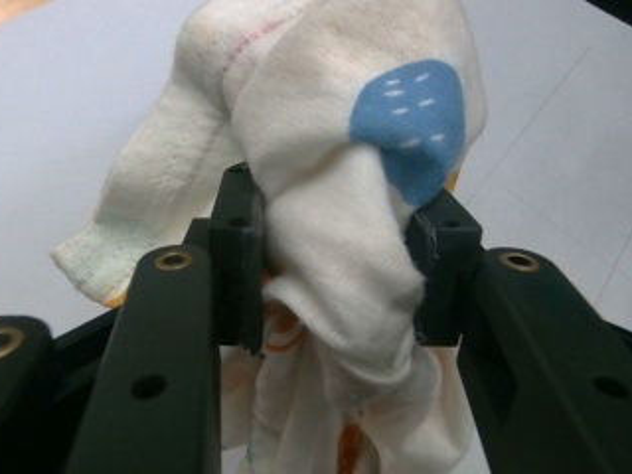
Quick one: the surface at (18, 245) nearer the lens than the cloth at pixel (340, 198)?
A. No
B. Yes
A
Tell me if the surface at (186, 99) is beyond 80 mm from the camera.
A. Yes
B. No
A
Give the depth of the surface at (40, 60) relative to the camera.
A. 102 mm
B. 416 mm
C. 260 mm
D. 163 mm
C
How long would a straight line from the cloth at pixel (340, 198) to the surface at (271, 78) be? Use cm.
2.8 cm.
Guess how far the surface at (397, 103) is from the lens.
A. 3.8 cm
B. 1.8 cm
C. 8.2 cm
C
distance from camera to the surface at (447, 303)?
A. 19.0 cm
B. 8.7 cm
B
